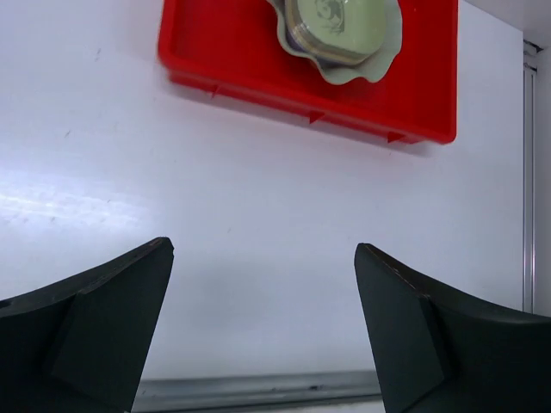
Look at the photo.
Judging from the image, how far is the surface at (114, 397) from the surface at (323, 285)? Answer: Approx. 41.0 centimetres.
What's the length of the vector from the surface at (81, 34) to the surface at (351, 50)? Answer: Approx. 33.9 centimetres.
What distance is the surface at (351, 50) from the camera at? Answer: Approx. 46.0 centimetres.
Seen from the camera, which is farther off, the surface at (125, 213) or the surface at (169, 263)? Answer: The surface at (125, 213).
